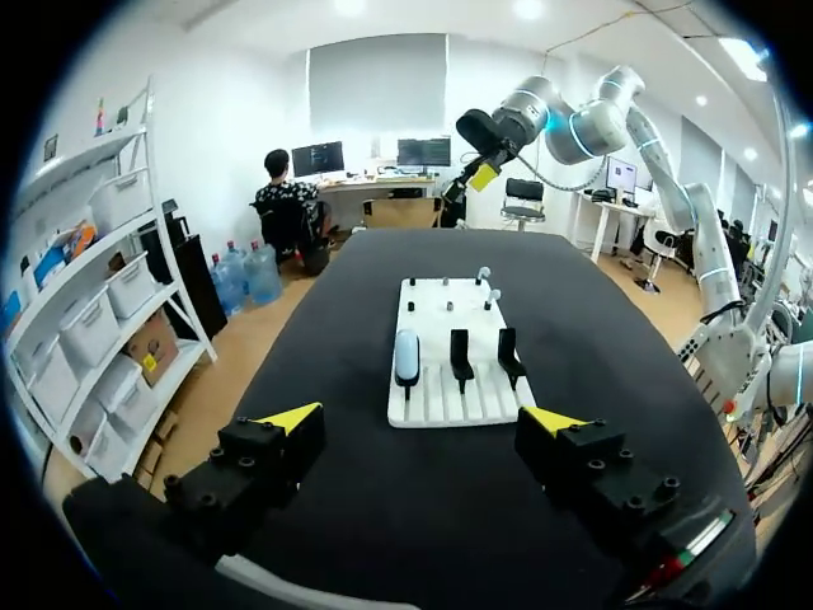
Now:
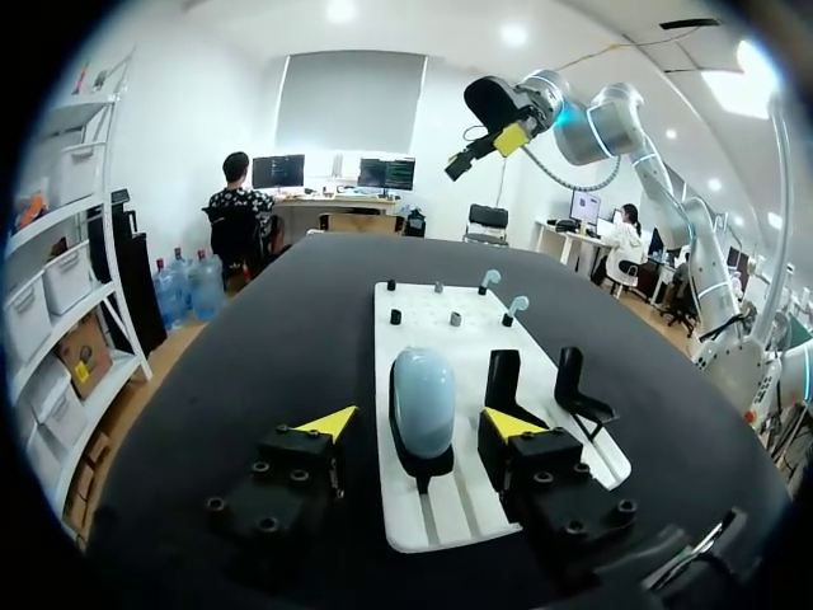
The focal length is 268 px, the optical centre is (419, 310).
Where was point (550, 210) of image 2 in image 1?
[588, 179]
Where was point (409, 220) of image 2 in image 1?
[448, 198]
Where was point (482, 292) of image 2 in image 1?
[477, 283]
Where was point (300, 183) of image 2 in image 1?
[341, 168]
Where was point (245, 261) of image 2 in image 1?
[297, 246]
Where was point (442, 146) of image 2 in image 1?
hidden
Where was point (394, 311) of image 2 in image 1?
[410, 303]
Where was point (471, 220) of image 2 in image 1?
[508, 194]
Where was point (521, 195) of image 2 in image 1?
[557, 165]
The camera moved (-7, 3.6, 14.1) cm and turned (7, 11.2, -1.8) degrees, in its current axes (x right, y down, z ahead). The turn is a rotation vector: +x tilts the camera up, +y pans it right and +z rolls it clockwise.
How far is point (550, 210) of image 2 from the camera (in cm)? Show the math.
In image 1: (588, 179)
Lens distortion: too large to triangulate
Depth ~ 266.6 cm
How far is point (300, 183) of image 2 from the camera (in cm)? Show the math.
In image 1: (341, 168)
Lens distortion: too large to triangulate
Depth ~ 218.9 cm
